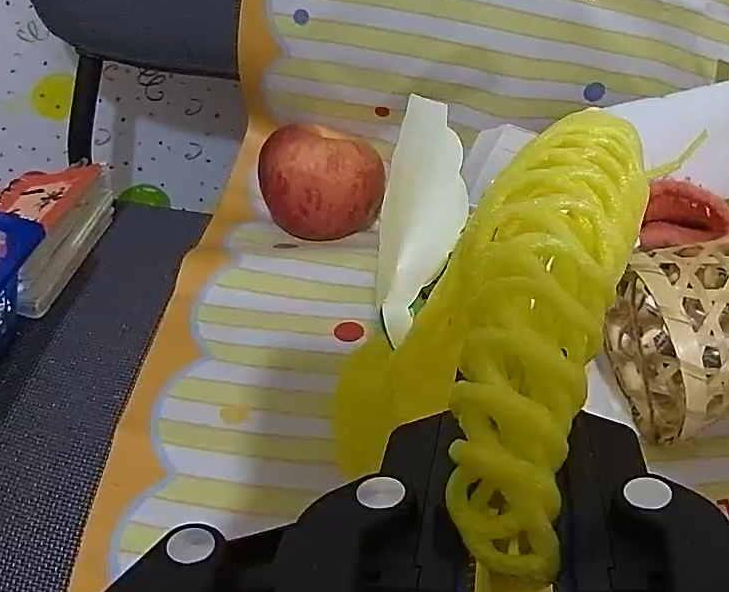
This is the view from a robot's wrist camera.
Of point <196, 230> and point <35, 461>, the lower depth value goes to point <35, 461>.
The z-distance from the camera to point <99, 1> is 343 mm.
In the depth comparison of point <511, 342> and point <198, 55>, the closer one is point <511, 342>.
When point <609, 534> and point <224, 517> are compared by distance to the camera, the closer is point <609, 534>.
